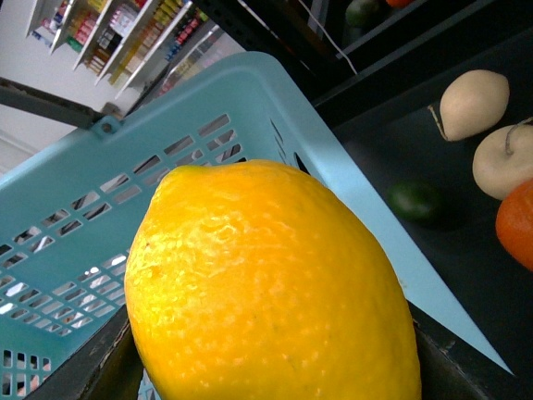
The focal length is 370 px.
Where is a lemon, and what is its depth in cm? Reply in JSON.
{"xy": [270, 319], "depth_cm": 6.4}
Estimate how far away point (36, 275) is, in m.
0.32
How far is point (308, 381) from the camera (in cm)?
6.3
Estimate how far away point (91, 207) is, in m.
0.28
